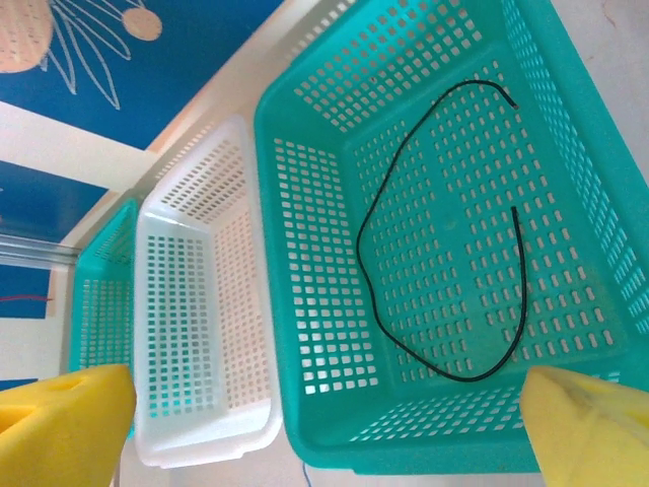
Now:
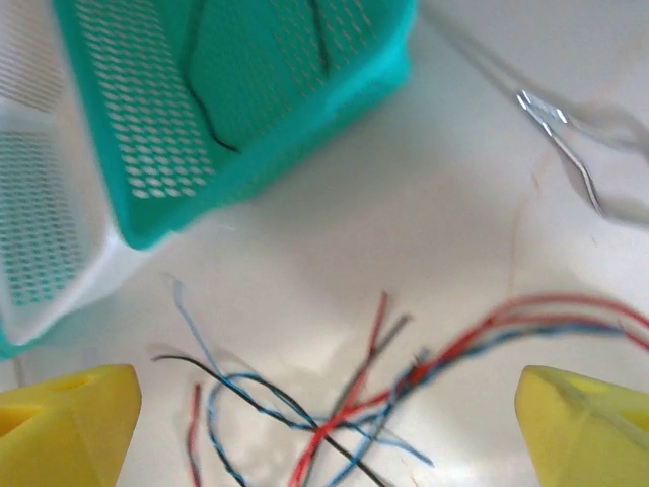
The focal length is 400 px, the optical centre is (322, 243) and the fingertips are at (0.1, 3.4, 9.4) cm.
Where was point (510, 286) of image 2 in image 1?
out of view
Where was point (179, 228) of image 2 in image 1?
[359, 471]
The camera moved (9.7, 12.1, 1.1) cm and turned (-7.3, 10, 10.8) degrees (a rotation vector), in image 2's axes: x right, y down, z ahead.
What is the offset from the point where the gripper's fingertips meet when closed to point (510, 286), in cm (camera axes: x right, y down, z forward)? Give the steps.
In image 1: out of view, so can't triangulate
Estimated depth ~ 24.8 cm
Right of the camera = (x - centre x) * depth / focal length = (510 - 322) * 24.8 / 400 = 11.7 cm
Down from the camera = (y - centre y) * depth / focal length = (286 - 243) * 24.8 / 400 = 2.7 cm
Offset = (right, down, depth) - fingertips = (11.7, 2.7, 24.8) - (0.1, 3.4, 9.4) = (11.6, -0.7, 15.4) cm
Between the fingers? no
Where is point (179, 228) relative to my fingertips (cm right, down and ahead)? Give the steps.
In image 1: (359, 471)
Lens distortion: small
With the camera's turn undone = (359, 471) rotated by (7.3, -10, -10.8) degrees = (324, 403)
Parallax in y = 403 - 228 = 175 px
Pixels from centre = 403 - 243 = 160 px
Depth = (focal length * move down - pixels from centre * move ahead) / parallax = (400 * 12.1 - 160 * 1.1) / 175 = (4840 - 176) / 175 = 4664 / 175 = 26.7 cm
Right of the camera = (x - centre x) * depth / focal length = (179 - 322) * 26.7 / 400 = -9.5 cm
Down from the camera = (y - centre y) * depth / focal length = (228 - 243) * 26.7 / 400 = -1.0 cm
Offset = (right, down, depth) - fingertips = (-9.5, -1.0, 26.7) - (0.1, 3.4, 9.4) = (-9.6, -4.4, 17.3) cm
Between the fingers? no
